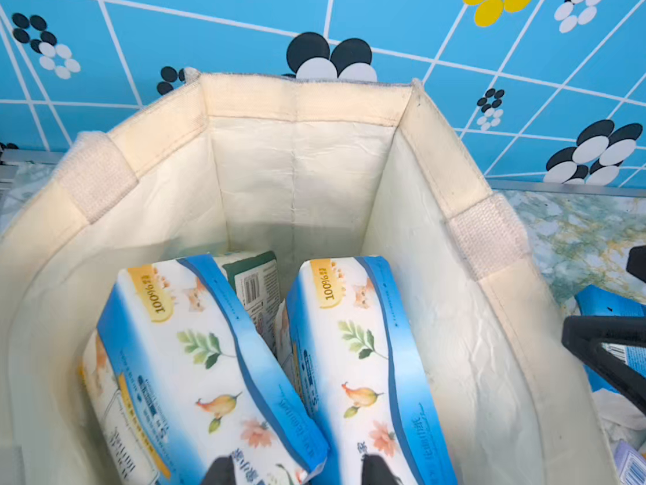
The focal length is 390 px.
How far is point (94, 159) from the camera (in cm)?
21.9
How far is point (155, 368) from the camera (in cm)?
18.9
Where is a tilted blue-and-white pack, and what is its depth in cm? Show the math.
Location: (198, 374)
Endpoints: (109, 450), (269, 350)
Span in the image = √((269 - 109)² + (450 - 350)²) = 189 px
Physical span ≈ 9.9 cm
Distance = focal length × physical span / span in the image = 390 × 9.9 / 189 = 20.4 cm
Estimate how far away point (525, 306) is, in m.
0.210
